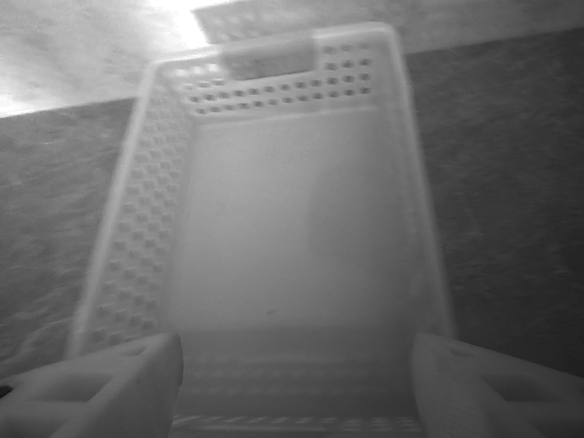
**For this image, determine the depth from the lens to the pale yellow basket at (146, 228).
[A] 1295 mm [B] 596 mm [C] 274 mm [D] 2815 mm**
[C]

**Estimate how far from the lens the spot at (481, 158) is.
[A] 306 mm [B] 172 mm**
[A]

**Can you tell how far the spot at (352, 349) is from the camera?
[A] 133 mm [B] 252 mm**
[B]

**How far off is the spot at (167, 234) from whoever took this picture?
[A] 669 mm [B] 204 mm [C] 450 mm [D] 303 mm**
[D]

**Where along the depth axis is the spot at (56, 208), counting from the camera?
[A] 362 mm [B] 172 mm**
[A]

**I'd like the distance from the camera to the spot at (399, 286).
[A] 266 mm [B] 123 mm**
[A]

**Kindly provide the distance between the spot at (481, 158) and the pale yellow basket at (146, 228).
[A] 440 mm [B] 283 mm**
[B]

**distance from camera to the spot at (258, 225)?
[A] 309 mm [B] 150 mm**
[A]

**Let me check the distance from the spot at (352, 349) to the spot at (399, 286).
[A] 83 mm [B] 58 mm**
[B]

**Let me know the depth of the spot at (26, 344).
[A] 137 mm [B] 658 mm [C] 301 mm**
[C]

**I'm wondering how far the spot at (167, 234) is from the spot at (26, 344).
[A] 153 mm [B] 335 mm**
[A]

